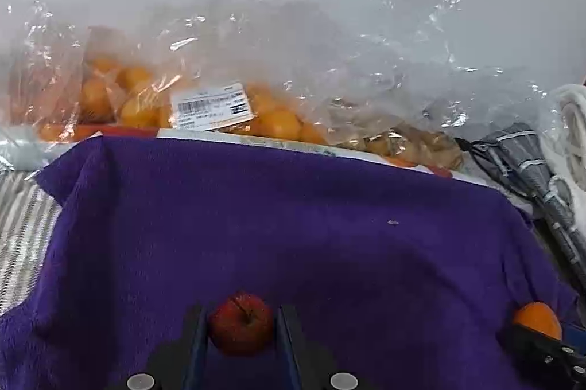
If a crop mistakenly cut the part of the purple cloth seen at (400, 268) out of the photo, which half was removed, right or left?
right

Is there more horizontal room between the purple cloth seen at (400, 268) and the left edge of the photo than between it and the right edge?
yes

